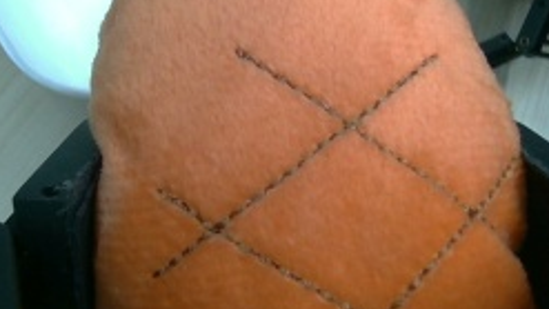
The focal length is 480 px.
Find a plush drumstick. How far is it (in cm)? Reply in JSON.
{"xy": [310, 194], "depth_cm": 6.3}
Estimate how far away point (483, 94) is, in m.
0.070
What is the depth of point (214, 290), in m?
0.062
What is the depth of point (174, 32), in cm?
6.9
